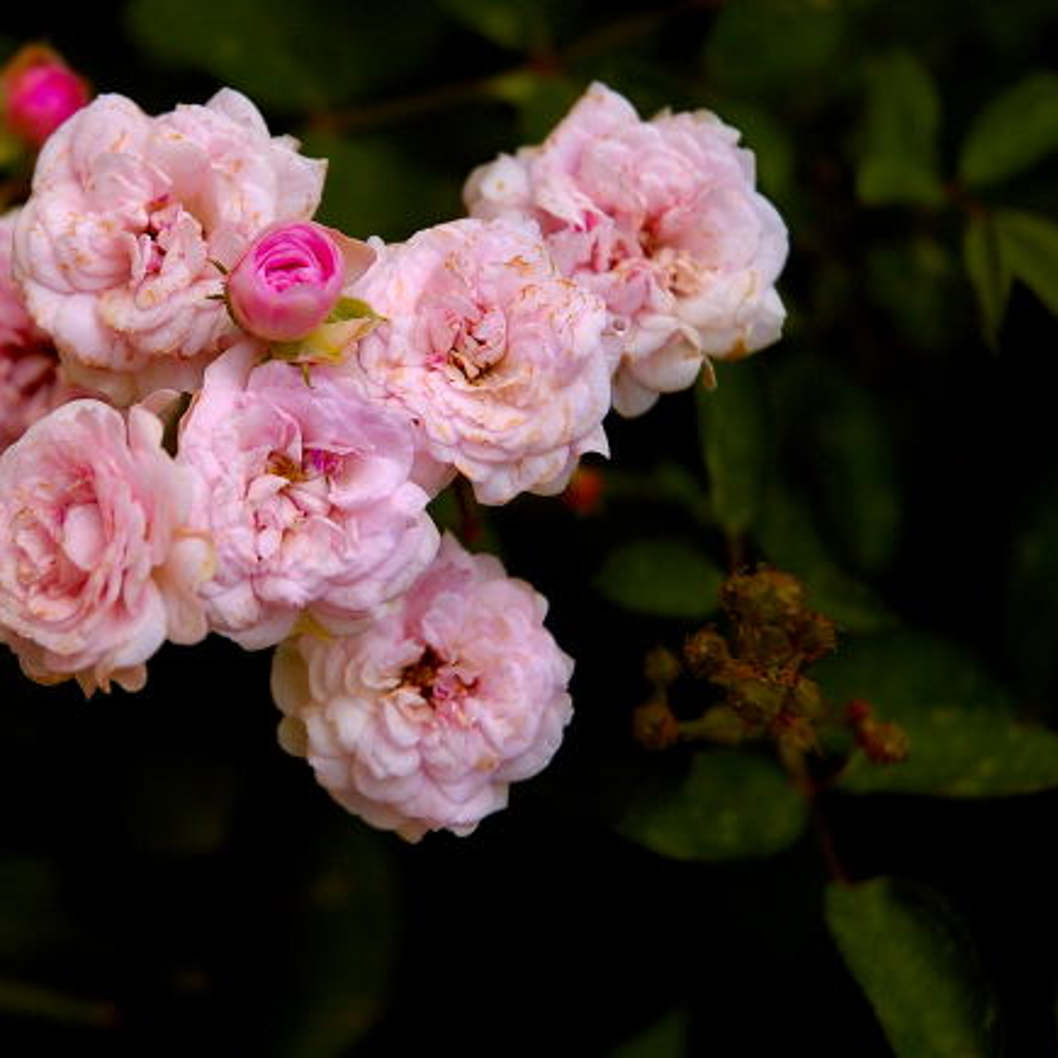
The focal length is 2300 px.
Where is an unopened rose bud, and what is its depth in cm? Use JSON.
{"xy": [290, 280], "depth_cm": 28.3}
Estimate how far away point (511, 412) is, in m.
0.290
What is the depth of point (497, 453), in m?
0.290
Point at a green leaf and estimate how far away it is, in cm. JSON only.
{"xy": [942, 723], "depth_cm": 34.4}
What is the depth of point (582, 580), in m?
0.363
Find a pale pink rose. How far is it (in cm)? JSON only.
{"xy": [653, 234], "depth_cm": 31.5}
